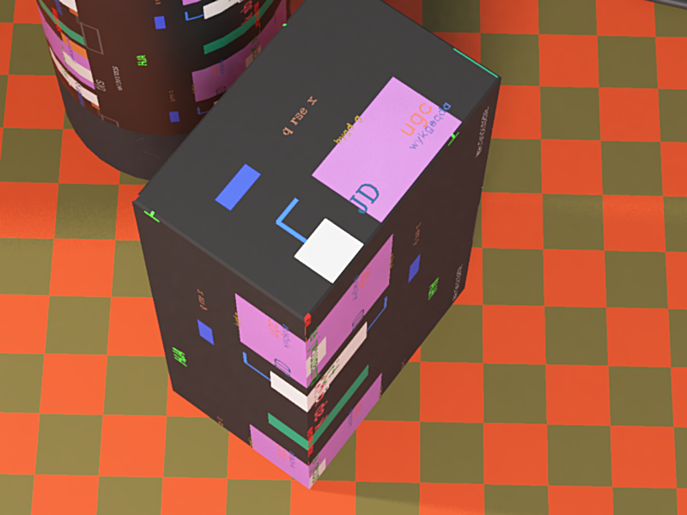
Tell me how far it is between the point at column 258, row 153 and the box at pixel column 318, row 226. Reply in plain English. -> roughly 0.028 metres
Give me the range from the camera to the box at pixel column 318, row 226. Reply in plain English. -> 0.554 metres, roughly.
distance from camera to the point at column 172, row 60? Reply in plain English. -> The depth is 0.653 metres.
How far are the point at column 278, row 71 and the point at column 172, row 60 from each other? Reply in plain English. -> About 0.090 metres apart.
